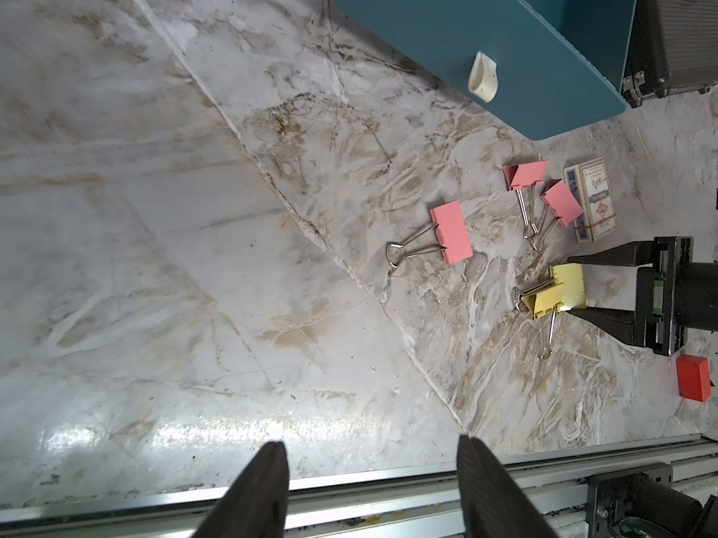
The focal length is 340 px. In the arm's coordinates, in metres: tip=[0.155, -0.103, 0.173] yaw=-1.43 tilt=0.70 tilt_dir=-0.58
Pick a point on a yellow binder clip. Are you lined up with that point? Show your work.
Yellow binder clip: at (569, 284)
Going straight down, the gripper lands at: (262, 350)
Offset right in the picture ≈ 0.328 m
Offset up in the picture ≈ 0.041 m
Picture right, in the arm's axes = (cos(yaw), sin(yaw)) = (cos(-1.43), sin(-1.43)) = (0.140, -0.990)
Picture up, in the arm's axes = (-sin(yaw), cos(yaw)) = (0.990, 0.140)
Move = offset right × picture right + offset up × picture up = 0.328 × (0.140, -0.990) + 0.041 × (0.990, 0.140) = (0.087, -0.319) m
Target = tip + move = (0.155, -0.103) + (0.087, -0.319) = (0.242, -0.422) m
Length of the move = √(0.087² + (-0.319)²) = 0.331 m
Lined up (within 0.02 m)? 0.331 ≥ 0.02, so no
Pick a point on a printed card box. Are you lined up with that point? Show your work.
Printed card box: at (593, 197)
Going straight down, the gripper lands at: (262, 350)
Offset right in the picture ≈ 0.373 m
Offset up in the picture ≈ 0.137 m
Picture right, in the arm's axes = (cos(yaw), sin(yaw)) = (cos(-1.43), sin(-1.43)) = (0.140, -0.990)
Picture up, in the arm's axes = (-sin(yaw), cos(yaw)) = (0.990, 0.140)
Move = offset right × picture right + offset up × picture up = 0.373 × (0.140, -0.990) + 0.137 × (0.990, 0.140) = (0.188, -0.350) m
Target = tip + move = (0.155, -0.103) + (0.188, -0.350) = (0.343, -0.453) m
Length of the move = √(0.188² + (-0.350)²) = 0.397 m
Lined up (within 0.02 m)? 0.397 ≥ 0.02, so no
